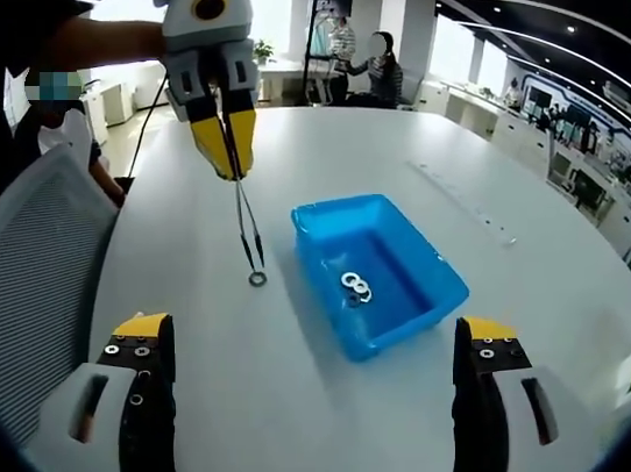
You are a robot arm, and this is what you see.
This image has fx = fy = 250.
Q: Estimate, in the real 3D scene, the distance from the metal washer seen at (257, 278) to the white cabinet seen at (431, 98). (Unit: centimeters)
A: 351.9 centimeters
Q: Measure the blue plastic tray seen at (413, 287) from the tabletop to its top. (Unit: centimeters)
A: 5.3 centimeters
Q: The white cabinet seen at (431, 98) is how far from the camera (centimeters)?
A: 290.1 centimeters
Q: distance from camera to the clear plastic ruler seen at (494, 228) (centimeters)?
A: 35.3 centimeters
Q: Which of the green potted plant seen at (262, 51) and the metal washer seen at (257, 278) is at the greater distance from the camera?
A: The green potted plant
